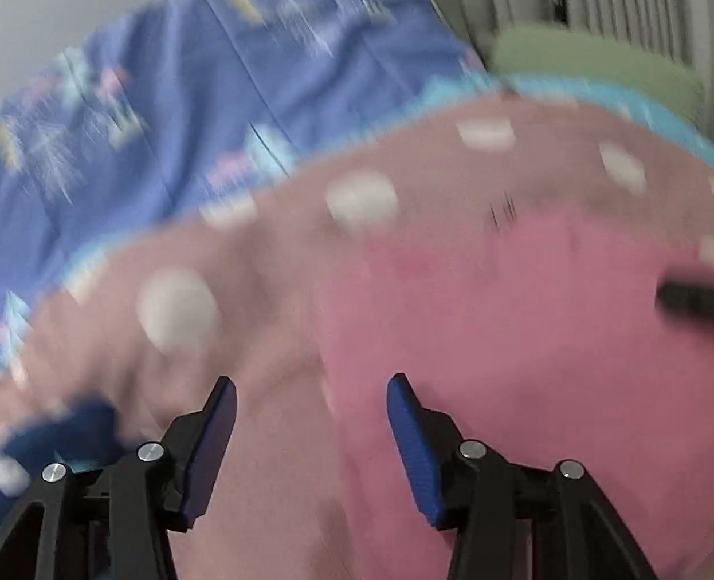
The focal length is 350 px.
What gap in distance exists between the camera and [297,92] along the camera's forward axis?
595mm

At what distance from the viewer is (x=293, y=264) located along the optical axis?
30.6 cm

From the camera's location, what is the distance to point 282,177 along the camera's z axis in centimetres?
41.6

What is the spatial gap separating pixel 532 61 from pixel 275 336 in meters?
0.824

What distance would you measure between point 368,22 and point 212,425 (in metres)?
0.815

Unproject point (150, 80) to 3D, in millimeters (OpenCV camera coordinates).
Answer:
(-374, -403, 496)

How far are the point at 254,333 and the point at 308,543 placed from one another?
180 millimetres

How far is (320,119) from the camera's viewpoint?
598 millimetres

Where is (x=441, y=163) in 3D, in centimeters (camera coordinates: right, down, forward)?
(9.3, -13.4, 35.4)

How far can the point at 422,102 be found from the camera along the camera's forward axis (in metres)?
0.612

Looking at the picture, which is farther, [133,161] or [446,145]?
[133,161]

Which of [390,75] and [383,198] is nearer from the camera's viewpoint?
[383,198]

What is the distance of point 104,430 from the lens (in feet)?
0.563

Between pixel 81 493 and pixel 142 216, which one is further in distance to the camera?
pixel 142 216

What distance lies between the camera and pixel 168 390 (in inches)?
9.37

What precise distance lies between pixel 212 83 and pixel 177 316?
1.695 ft

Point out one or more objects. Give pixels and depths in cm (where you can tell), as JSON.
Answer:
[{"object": "dark blue printed garment", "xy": [4, 472]}, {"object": "green cushion", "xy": [594, 66]}, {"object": "small pink garment", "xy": [520, 335]}, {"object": "blue patterned bedsheet", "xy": [147, 111], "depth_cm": 50.7}]

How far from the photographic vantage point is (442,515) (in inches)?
2.48
